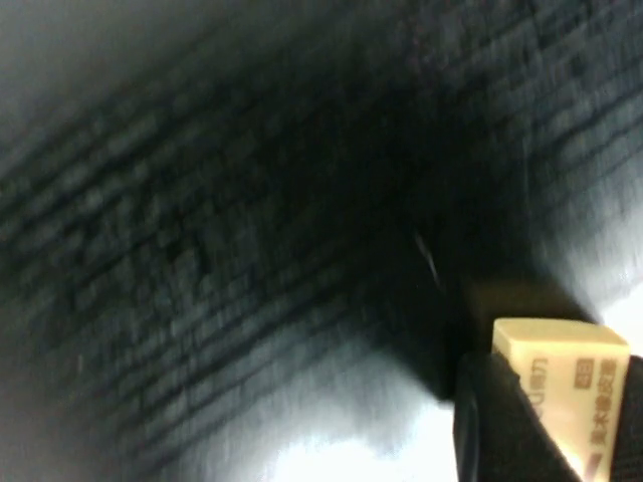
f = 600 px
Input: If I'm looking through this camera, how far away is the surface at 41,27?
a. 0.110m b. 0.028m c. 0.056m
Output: a
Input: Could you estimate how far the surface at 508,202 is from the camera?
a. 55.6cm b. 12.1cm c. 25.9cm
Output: b
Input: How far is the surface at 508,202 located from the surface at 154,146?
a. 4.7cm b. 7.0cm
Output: b
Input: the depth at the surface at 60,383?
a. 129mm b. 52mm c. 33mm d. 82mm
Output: a
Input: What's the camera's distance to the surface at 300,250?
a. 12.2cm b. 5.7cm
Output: a
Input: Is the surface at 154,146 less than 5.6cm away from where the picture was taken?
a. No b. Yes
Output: a
